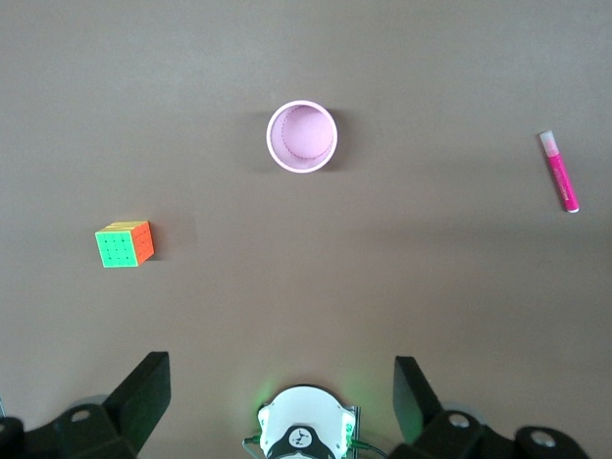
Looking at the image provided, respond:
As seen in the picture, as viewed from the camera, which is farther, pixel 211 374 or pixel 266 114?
pixel 211 374

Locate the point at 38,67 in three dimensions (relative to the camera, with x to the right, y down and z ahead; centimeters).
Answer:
(-40.6, -24.6, 57.5)

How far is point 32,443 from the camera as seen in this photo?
3.96 inches

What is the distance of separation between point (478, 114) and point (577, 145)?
153 millimetres

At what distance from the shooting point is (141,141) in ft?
1.962

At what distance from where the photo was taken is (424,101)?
21.53 inches

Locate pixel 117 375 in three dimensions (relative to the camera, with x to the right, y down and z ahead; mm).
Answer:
(-374, 288, 741)

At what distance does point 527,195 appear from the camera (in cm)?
57.5

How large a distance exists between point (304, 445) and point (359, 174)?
455 millimetres

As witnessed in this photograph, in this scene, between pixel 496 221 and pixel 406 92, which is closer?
pixel 406 92

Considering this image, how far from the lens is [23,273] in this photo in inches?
27.01

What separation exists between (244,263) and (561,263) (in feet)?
1.688

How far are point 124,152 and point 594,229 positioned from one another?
748 mm

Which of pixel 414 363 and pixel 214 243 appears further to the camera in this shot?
pixel 214 243

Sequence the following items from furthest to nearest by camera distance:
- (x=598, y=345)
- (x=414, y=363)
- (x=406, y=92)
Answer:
1. (x=598, y=345)
2. (x=406, y=92)
3. (x=414, y=363)

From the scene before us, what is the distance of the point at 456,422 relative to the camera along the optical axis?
10.3 centimetres

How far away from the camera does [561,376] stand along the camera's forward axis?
66.0 cm

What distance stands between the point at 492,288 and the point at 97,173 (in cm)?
67.7

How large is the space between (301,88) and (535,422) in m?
0.721

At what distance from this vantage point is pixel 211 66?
55.6 cm

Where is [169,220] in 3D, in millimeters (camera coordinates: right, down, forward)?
(-228, -15, 634)

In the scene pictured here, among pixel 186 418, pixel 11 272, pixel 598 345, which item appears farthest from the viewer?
pixel 186 418

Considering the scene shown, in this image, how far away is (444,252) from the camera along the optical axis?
2.006 feet
